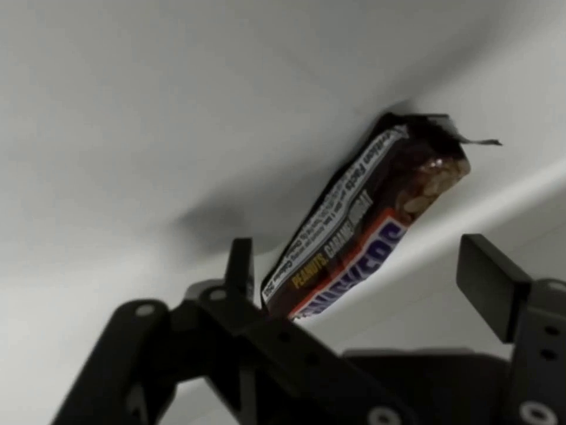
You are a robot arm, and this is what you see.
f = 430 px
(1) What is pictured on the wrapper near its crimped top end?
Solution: Peanuts
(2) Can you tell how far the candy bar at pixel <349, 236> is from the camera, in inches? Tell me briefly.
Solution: Maybe 6 inches.
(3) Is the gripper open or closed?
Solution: The gripper is open.
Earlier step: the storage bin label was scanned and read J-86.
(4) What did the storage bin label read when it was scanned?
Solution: J-86
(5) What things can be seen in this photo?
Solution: A Snickers bar, black gripper fingers, a pale surface
